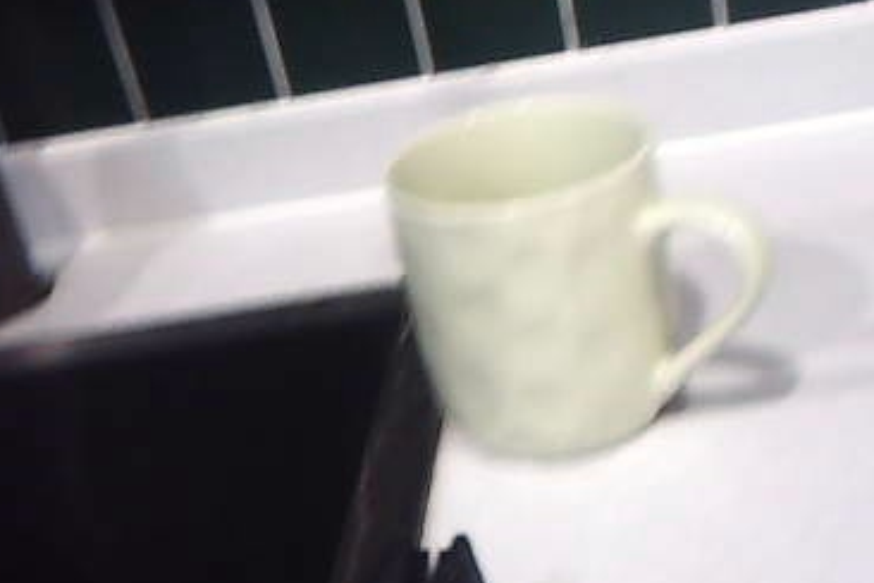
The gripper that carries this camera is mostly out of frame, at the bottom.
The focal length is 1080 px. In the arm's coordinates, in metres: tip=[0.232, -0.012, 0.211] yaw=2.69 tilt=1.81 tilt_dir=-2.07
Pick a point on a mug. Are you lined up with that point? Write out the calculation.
Mug: pixel (538, 275)
Where the gripper would land if it went straight down: below the image
Offset right in the image ≈ -0.008 m
Offset up in the image ≈ 0.211 m
Image right, in the arm's axes = (cos(yaw), sin(yaw)) = (cos(2.69), sin(2.69)) = (-0.900, 0.436)
Image up, in the arm's axes = (-sin(yaw), cos(yaw)) = (-0.436, -0.900)
Move = offset right · image right + offset up · image up = -0.008 · (-0.900, 0.436) + 0.211 · (-0.436, -0.900) = (-0.085, -0.193) m
Target = tip + move = (0.232, -0.012) + (-0.085, -0.193) = (0.147, -0.205) m
Length of the move = √((-0.085)² + (-0.193)²) = 0.211 m
Lined up (within 0.02 m)? 0.211 ≥ 0.02, so no
